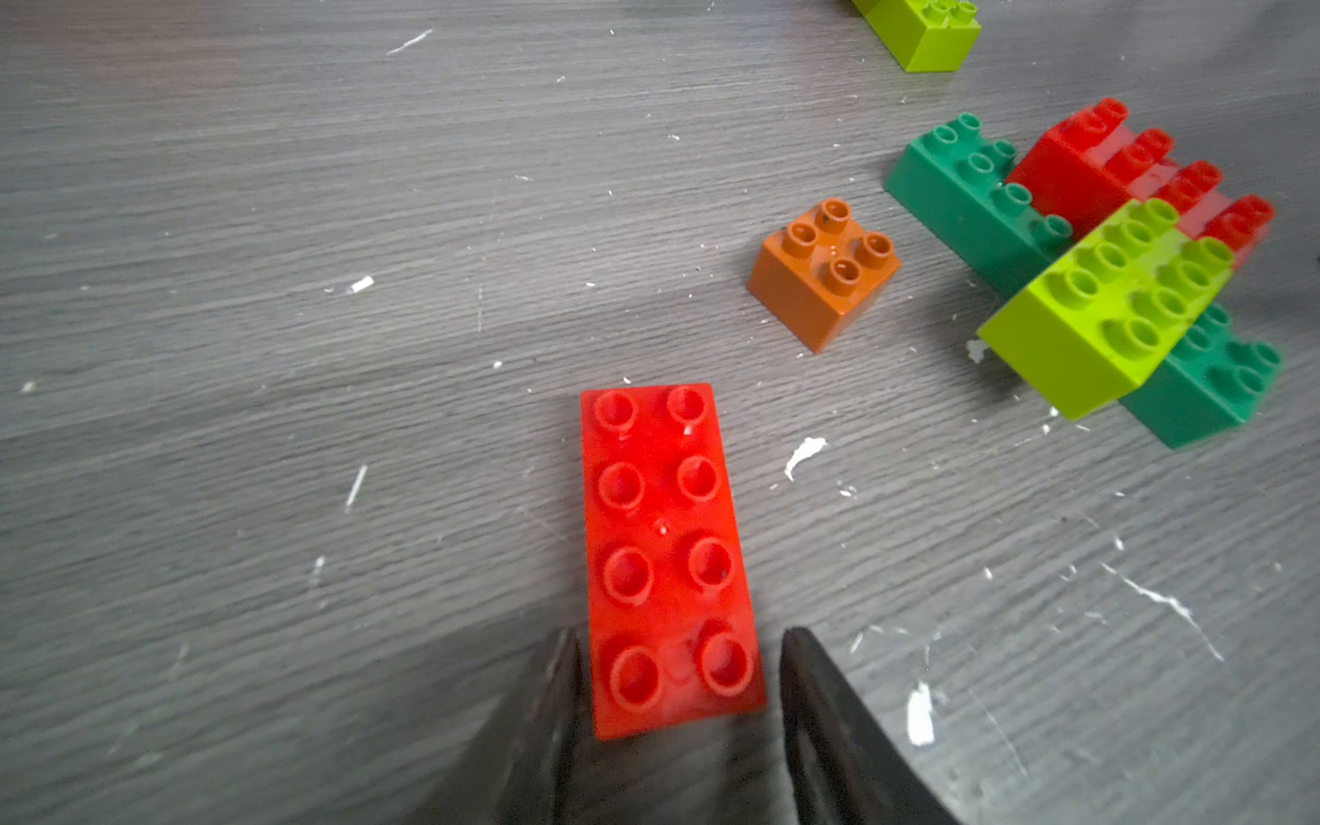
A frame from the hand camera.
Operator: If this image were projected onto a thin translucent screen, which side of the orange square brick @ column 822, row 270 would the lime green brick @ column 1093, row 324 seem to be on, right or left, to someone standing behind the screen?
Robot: left
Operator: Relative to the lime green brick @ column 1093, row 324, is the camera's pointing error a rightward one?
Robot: no
